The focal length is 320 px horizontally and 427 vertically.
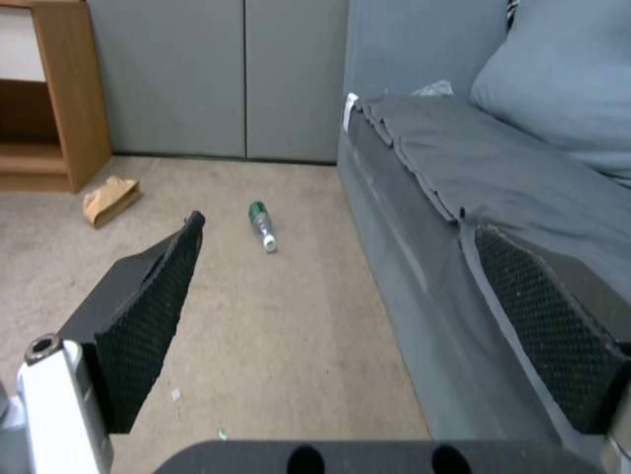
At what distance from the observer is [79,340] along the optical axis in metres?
0.072

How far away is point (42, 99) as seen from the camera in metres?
1.127

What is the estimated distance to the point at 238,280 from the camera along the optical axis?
801 millimetres

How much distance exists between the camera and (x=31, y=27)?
2.811ft

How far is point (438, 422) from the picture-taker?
49.5 centimetres

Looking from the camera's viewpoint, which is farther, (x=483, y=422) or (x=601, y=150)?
(x=601, y=150)

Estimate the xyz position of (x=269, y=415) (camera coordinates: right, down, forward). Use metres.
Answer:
(-0.082, 0.225, 0.544)

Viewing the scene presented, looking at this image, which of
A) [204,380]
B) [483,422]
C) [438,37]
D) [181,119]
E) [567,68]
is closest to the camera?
[483,422]

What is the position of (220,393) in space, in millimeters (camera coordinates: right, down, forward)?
(-171, 205, 566)

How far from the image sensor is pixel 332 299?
2.547 ft

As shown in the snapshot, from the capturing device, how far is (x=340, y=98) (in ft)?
4.388

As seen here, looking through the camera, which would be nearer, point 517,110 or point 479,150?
point 479,150

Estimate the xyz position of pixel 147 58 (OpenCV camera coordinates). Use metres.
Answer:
(-0.639, -0.506, 1.200)

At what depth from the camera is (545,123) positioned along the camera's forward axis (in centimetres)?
72.2

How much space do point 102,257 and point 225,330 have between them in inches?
15.68

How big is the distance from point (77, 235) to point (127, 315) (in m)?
1.007

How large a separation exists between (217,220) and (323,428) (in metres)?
0.632

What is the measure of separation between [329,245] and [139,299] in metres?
0.880

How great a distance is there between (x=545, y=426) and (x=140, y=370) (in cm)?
31.3

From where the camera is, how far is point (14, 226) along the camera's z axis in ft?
2.881

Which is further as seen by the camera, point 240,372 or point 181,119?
point 181,119

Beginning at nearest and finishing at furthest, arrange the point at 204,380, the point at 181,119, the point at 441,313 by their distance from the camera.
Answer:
the point at 441,313, the point at 204,380, the point at 181,119

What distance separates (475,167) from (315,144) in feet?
2.968
